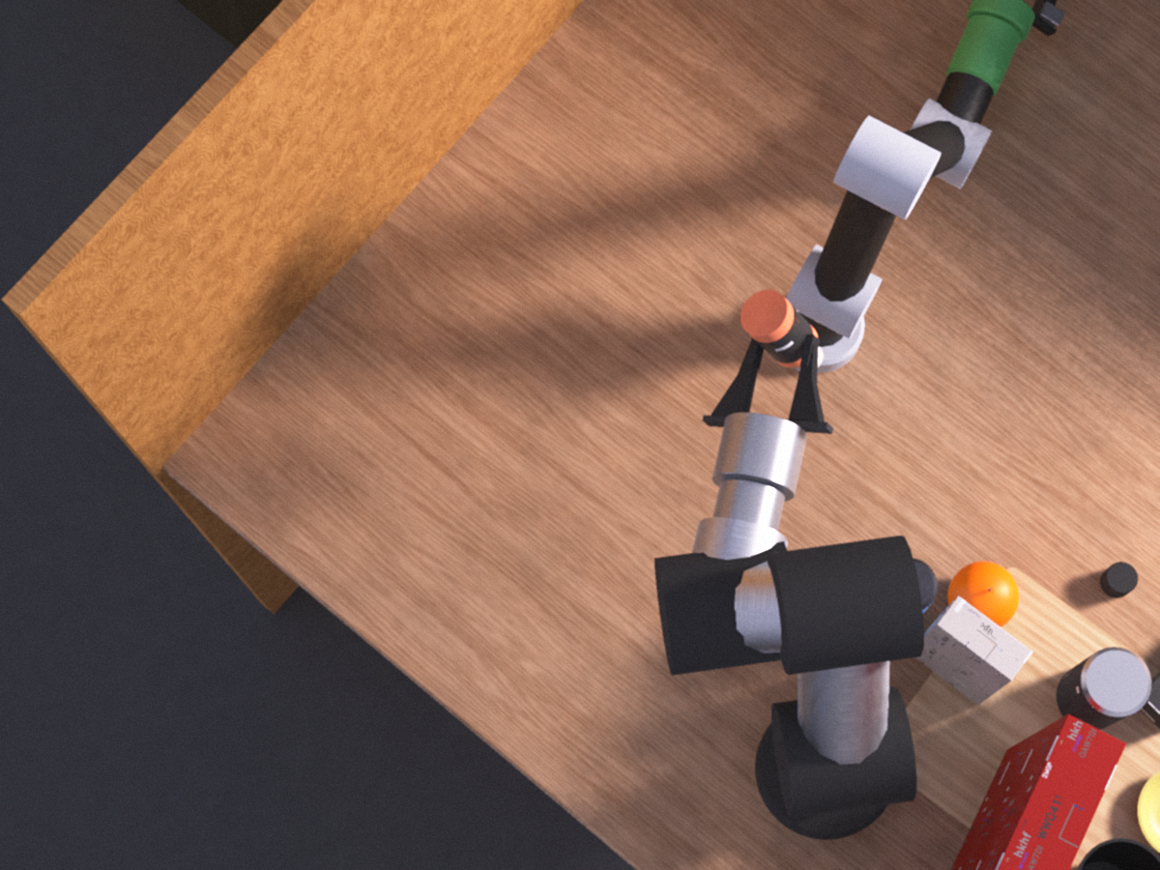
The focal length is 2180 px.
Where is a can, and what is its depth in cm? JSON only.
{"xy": [1105, 687], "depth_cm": 203.8}
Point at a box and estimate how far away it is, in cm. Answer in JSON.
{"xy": [971, 652], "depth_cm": 199.5}
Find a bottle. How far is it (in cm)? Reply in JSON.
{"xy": [777, 327], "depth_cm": 193.0}
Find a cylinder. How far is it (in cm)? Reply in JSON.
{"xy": [1118, 580], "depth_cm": 216.1}
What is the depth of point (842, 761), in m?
1.929
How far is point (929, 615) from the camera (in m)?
2.181
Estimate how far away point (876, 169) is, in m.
1.902
